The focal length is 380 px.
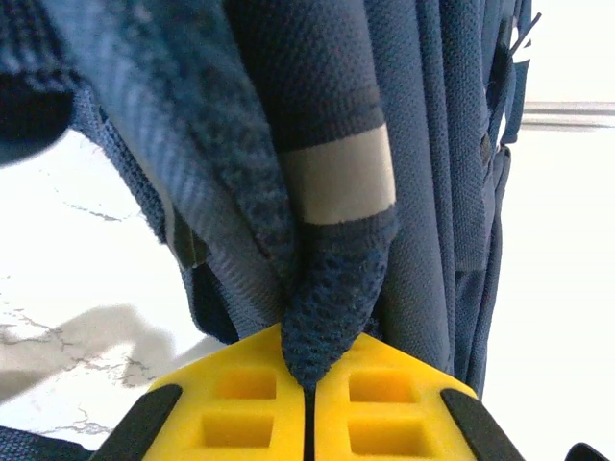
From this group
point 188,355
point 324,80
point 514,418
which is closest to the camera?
point 324,80

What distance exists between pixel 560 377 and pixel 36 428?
1.985 feet

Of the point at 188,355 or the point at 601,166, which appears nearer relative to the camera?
the point at 188,355

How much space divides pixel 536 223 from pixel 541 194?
4.8cm

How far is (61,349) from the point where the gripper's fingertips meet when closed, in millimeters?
81

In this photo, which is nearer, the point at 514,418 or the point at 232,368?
the point at 232,368

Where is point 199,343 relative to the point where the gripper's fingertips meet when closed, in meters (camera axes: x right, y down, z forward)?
(-0.048, 0.021, 0.069)

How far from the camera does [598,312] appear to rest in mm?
511

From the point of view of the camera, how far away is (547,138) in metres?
0.61

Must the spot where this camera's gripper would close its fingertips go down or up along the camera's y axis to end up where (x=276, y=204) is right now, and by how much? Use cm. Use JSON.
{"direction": "up", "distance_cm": 3.4}

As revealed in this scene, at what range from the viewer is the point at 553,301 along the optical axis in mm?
544

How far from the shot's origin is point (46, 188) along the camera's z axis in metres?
0.10

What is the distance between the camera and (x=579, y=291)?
1.738 ft

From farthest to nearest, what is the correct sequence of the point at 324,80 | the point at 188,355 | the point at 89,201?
the point at 188,355, the point at 89,201, the point at 324,80

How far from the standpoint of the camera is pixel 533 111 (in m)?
0.61

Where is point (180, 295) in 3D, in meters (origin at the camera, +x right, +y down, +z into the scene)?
(-0.051, 0.027, 0.151)

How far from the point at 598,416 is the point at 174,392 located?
2.023 ft

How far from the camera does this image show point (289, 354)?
63 millimetres

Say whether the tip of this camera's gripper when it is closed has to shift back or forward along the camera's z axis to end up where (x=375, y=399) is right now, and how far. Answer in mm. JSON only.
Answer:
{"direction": "back", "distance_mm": 25}

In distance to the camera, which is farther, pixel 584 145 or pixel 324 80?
pixel 584 145

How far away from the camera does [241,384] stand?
7.0cm

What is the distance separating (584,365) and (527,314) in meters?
0.09

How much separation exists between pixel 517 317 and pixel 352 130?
0.61 m

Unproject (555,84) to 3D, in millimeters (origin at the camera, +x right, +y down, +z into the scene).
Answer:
(372, -216, 555)

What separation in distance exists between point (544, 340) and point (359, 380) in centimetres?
58.7

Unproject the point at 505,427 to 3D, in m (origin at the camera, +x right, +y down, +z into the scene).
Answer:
(0.283, 0.283, 0.528)

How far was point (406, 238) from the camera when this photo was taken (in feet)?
0.29
